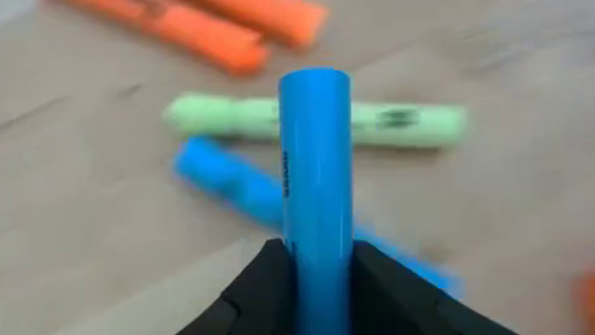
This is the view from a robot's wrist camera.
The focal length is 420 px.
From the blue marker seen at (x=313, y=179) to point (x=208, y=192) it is 9.3 centimeters.
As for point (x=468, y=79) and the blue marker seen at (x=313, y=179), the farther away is point (x=468, y=79).
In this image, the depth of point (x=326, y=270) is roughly 9.7 centimeters.
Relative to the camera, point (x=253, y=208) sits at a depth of 16.9 centimeters.
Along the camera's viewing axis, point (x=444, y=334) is 6.1 centimeters out.
